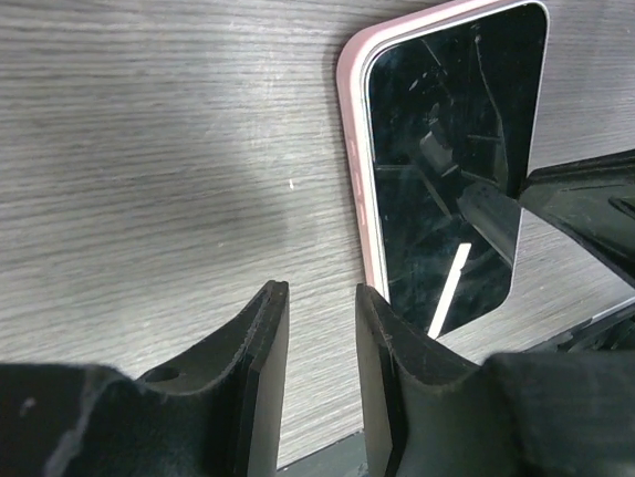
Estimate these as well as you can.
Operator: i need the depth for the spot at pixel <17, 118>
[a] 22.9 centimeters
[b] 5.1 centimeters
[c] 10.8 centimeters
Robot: [c]
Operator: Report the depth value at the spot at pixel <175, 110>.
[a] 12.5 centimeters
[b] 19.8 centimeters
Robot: [a]
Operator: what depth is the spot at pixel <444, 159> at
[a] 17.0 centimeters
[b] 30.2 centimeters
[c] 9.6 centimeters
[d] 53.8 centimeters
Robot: [a]
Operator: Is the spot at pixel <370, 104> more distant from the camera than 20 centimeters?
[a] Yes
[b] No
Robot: [b]
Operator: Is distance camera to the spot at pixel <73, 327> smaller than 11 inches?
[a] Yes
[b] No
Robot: [a]
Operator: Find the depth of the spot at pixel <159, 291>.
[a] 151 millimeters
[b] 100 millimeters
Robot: [a]
